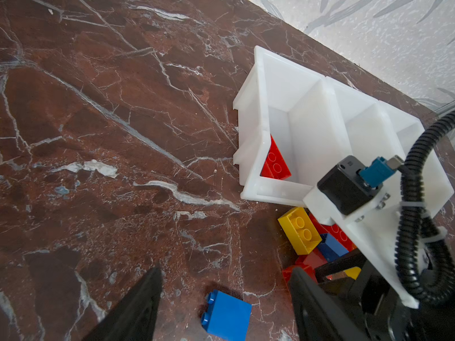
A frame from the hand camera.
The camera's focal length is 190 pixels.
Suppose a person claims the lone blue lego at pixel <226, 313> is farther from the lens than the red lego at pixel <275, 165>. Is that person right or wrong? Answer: Wrong
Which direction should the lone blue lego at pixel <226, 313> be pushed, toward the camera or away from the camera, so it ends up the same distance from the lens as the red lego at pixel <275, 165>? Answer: Away from the camera
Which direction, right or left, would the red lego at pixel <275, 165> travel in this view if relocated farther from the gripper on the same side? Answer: Right
